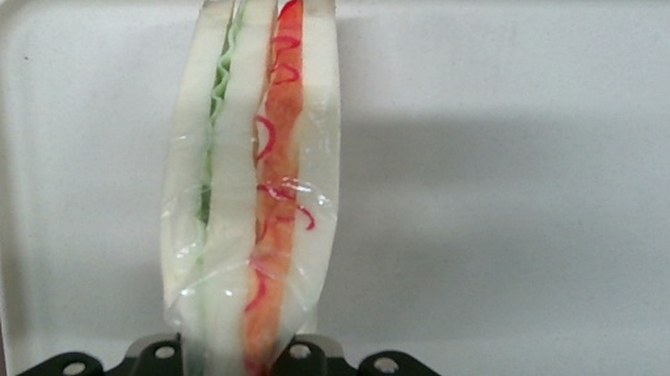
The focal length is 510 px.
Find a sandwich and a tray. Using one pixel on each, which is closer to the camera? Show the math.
Sandwich: at (253, 208), depth ≈ 13.6 cm
Tray: at (514, 194), depth ≈ 23.2 cm
Compare the depths: 13.6 < 23.2
Answer: sandwich
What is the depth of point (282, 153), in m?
0.144
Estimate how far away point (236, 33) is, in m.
0.171
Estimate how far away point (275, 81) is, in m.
0.156
